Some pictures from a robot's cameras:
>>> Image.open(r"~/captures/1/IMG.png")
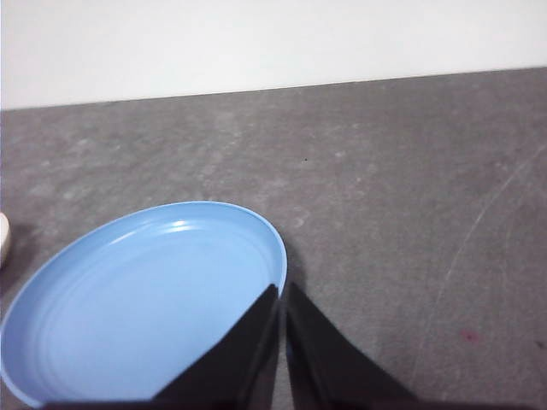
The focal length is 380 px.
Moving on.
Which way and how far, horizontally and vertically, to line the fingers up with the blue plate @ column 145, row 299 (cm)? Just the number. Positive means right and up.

-10.5, -10.5

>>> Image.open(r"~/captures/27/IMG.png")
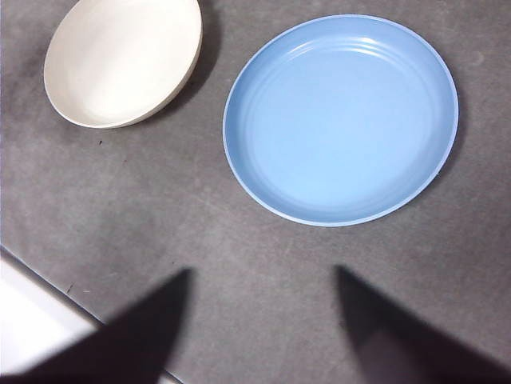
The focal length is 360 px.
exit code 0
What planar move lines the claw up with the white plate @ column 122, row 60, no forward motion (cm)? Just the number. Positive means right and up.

-16.0, +6.1

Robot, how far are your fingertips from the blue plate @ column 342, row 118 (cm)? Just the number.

24.4

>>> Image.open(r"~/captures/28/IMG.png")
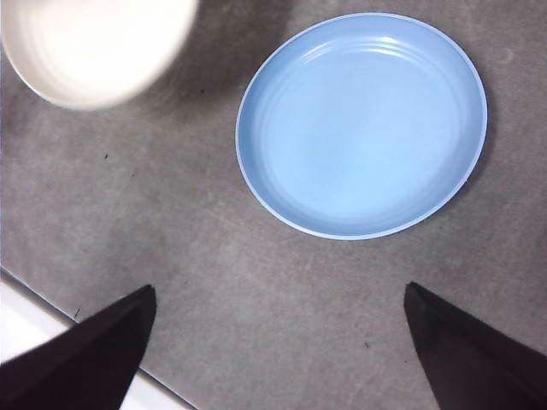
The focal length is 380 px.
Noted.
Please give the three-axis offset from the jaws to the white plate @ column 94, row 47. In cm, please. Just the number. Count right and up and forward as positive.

-17.0, +7.8, +27.8

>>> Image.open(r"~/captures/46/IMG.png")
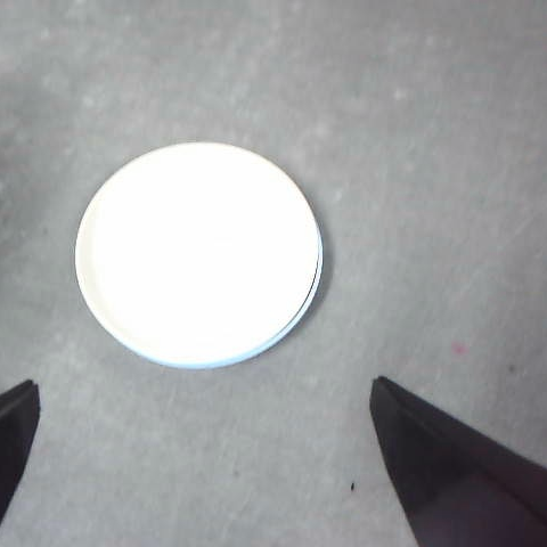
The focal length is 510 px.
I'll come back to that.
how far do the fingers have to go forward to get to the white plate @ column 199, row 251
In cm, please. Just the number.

33.2

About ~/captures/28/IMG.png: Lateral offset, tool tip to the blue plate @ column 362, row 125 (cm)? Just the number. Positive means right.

+7.1

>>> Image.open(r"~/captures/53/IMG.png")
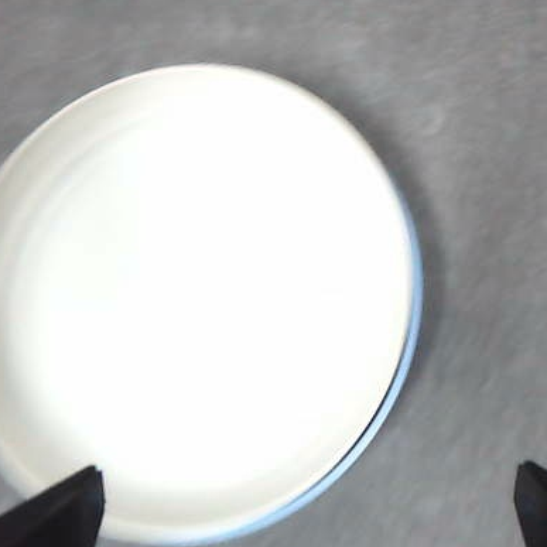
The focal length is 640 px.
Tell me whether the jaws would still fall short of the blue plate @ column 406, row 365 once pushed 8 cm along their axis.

yes

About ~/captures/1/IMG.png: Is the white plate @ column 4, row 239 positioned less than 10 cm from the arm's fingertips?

no

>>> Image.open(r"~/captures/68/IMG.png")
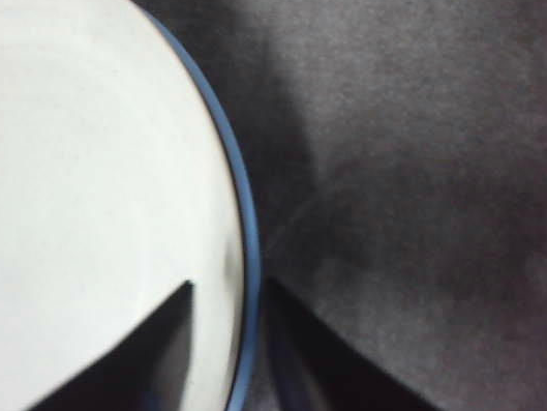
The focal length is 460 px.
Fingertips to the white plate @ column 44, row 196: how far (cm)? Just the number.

8.6

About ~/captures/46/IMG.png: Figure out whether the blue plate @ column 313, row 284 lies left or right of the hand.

right

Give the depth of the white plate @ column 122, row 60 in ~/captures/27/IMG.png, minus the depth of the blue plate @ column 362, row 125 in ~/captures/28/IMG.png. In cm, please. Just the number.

8.1

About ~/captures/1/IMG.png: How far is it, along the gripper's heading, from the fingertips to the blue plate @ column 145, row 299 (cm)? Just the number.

14.8

